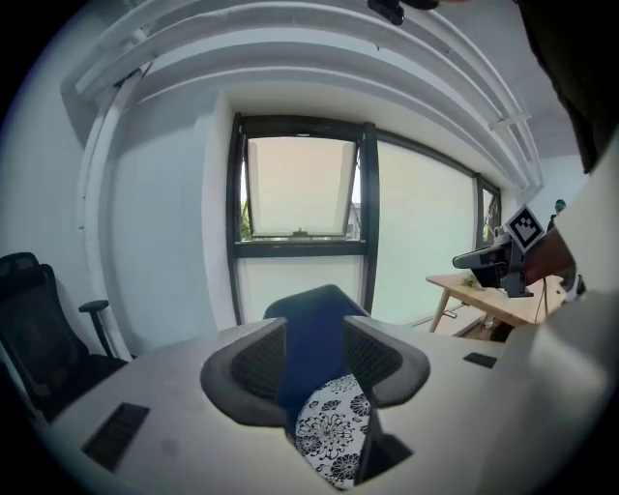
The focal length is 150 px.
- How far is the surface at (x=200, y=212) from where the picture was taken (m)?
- Roughly 0.509 meters
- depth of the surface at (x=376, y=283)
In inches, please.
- Roughly 40.8 inches
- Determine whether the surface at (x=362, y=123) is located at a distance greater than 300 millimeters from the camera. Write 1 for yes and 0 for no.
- 1
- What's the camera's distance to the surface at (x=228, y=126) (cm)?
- Roughly 62.7 centimeters
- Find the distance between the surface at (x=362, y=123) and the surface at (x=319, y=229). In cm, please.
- Roughly 85.4 centimeters
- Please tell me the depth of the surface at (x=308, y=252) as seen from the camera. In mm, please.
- Roughly 895 millimeters
